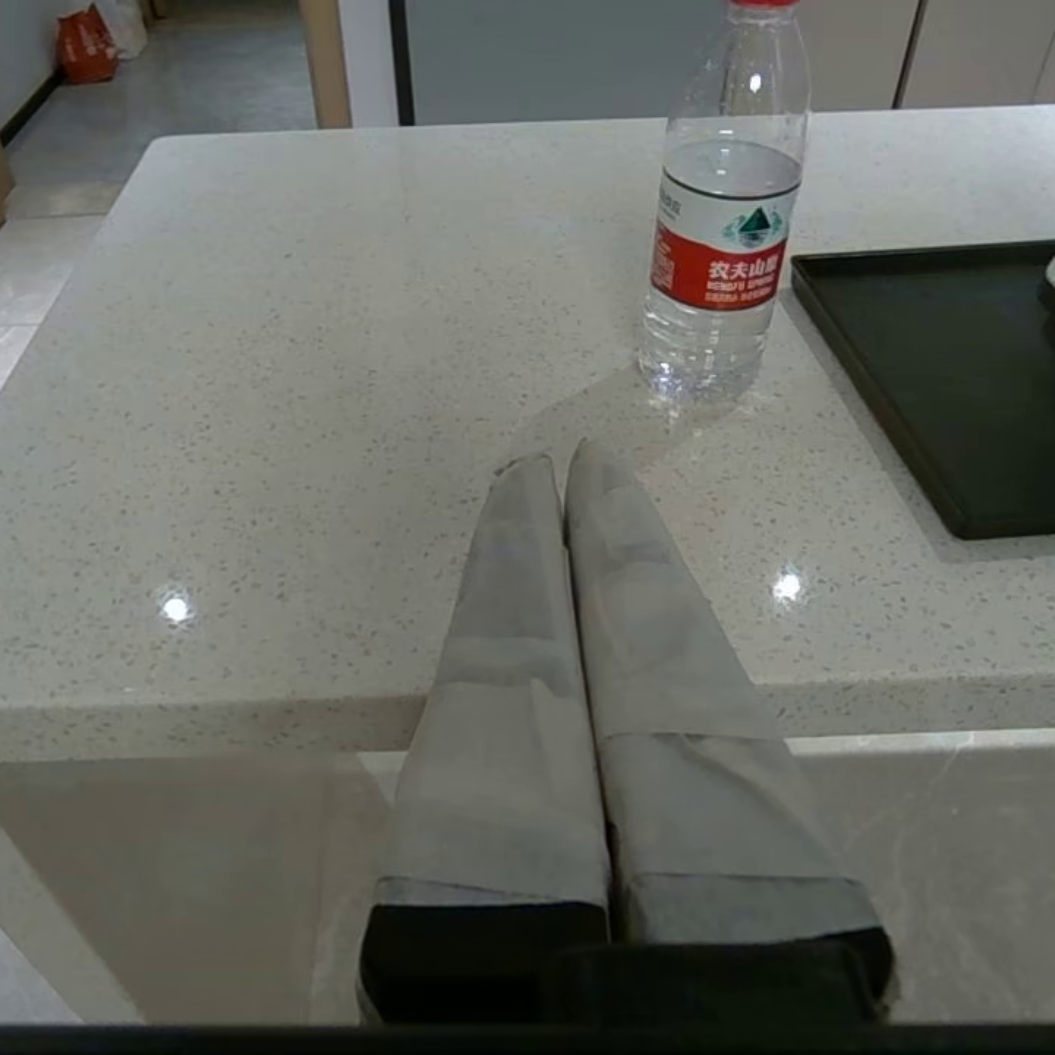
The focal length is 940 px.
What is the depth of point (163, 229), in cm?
67.7
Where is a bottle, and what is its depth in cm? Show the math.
Position in the image: (742, 115)
Endpoints: (662, 189), (791, 205)
Size in the image = sqrt((791 - 662)^2 + (205 - 189)^2) = 130 px
True size: about 5.8 cm
Depth = focal length * true size / size in the image = 940 * 5.8 / 130 = 41.9 cm
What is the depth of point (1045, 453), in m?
0.450
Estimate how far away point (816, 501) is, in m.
0.439
